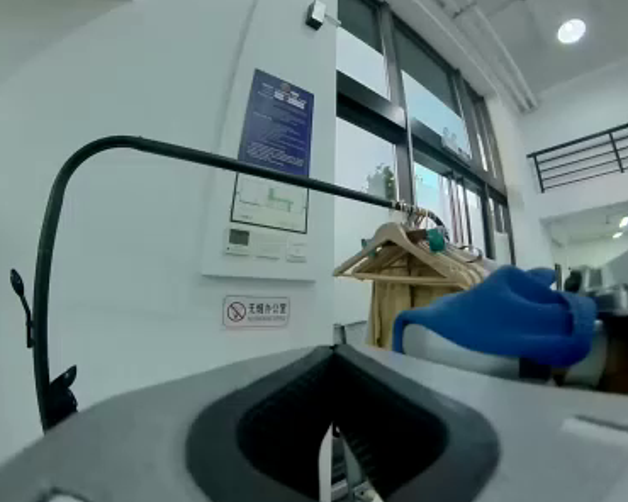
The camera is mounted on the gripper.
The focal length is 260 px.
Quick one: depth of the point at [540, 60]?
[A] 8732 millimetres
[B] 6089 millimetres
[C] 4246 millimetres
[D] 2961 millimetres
[D]

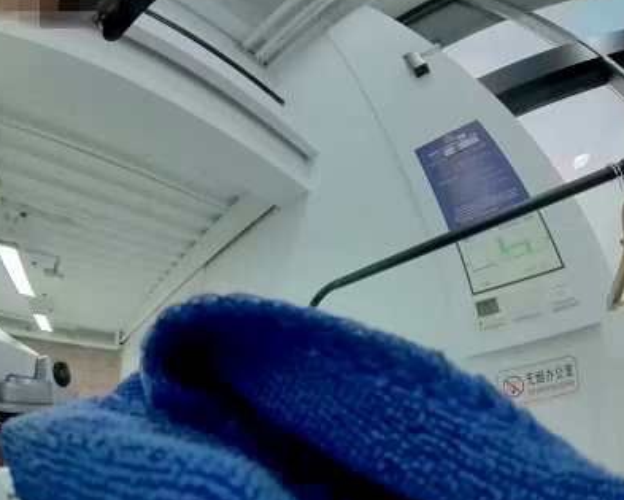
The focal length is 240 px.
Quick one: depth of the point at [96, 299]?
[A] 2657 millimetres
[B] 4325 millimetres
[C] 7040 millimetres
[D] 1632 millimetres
[A]

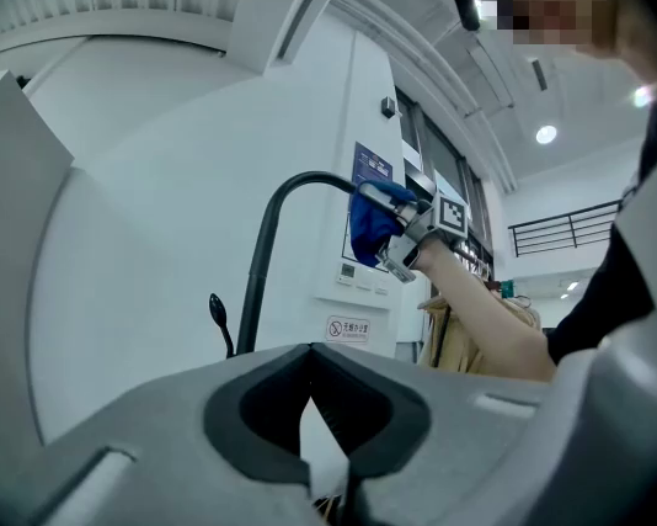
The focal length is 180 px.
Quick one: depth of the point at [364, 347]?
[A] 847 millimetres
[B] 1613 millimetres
[A]

